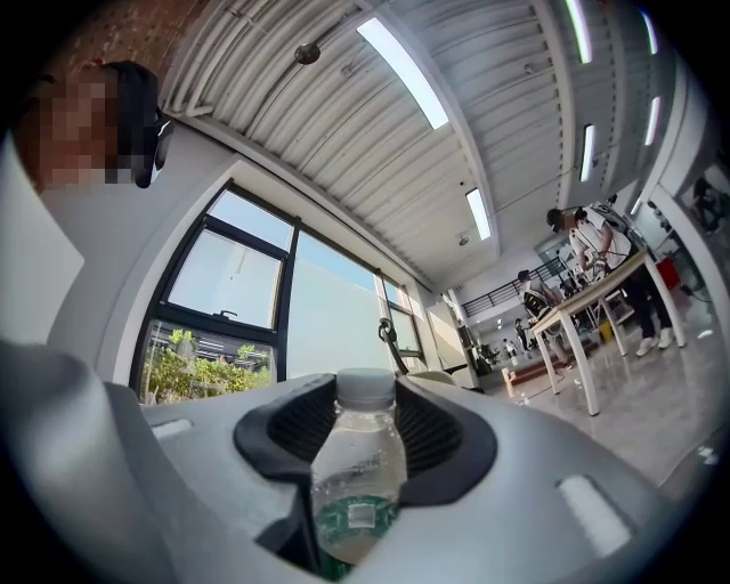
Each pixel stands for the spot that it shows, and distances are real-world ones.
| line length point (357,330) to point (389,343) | 2.8 ft |
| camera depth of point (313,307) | 5.5 ft |
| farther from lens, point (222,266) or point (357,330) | point (357,330) |
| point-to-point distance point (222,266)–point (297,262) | 2.5 ft |
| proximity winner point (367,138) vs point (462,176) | point (367,138) |
